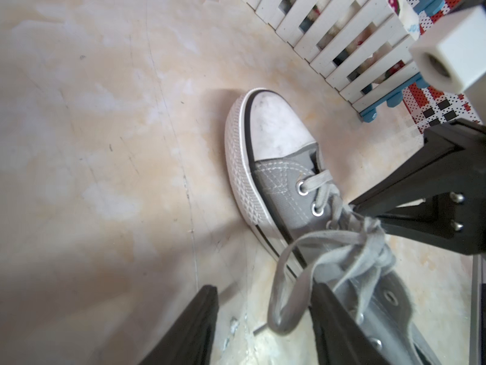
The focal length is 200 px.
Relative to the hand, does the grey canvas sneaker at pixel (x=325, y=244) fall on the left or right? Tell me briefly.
Right, that's it.

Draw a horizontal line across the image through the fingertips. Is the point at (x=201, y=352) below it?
Yes.

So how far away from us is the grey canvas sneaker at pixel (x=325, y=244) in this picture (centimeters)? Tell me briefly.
Looks like 11 cm.

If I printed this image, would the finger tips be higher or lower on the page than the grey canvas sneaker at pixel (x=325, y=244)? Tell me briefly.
The finger tips are lower in the image.

